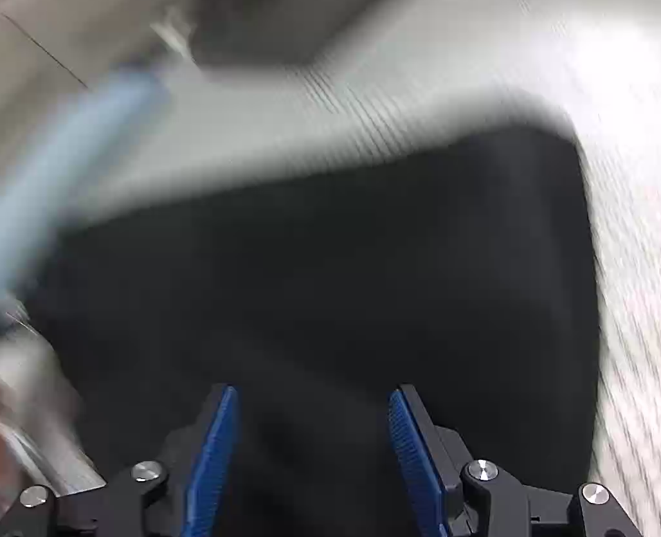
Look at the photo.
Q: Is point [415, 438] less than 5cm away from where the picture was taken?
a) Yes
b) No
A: b
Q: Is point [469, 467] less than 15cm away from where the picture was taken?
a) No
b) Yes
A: b
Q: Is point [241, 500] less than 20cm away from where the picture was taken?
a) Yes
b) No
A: a
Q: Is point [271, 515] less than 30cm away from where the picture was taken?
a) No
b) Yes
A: b
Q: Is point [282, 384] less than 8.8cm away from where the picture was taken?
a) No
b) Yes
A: a
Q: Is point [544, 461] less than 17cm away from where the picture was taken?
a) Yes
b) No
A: a
